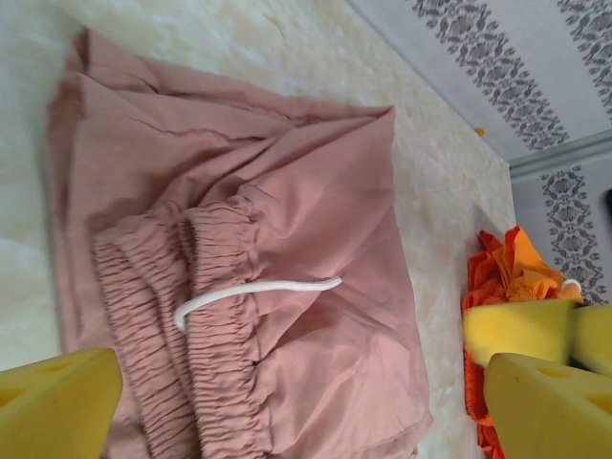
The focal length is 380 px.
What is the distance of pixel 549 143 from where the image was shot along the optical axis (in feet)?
2.39

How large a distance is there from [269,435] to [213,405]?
3.5 cm

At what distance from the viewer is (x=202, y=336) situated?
0.645 feet

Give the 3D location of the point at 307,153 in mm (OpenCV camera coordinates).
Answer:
(6, -57, 273)

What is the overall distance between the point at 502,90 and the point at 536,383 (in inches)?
25.95

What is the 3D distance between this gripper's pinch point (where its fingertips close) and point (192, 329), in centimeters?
11.7

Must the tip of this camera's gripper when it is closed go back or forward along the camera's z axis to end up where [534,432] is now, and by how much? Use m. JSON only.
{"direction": "back", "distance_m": 0.017}

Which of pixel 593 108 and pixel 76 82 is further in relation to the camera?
pixel 593 108

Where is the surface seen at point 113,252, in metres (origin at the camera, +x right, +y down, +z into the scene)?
(-0.095, 0.010, 0.192)

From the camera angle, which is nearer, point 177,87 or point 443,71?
point 177,87

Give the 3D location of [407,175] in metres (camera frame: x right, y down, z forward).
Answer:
(0.132, -0.070, 0.460)

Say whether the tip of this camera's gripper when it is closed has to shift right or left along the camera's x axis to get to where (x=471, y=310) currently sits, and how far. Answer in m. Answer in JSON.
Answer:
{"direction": "right", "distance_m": 0.089}

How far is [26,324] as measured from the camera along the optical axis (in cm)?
17.8

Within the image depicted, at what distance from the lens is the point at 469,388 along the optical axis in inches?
17.69

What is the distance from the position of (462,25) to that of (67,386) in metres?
0.59

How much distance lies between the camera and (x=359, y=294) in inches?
10.98

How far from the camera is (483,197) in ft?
2.03

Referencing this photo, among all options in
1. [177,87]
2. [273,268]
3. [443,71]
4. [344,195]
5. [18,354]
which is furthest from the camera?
[443,71]

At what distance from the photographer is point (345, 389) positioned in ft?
0.74

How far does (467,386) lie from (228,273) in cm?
38.1

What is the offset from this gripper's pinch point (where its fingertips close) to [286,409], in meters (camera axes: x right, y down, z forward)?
(-0.008, 0.064, 0.113)

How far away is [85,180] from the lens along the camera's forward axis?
18.7 centimetres

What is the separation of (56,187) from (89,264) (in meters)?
0.04

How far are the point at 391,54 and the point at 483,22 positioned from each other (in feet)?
0.44

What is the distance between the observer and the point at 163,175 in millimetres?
216

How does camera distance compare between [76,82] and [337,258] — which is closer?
[76,82]

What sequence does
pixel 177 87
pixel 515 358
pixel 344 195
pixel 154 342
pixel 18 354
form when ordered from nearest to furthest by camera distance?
pixel 515 358
pixel 18 354
pixel 154 342
pixel 177 87
pixel 344 195
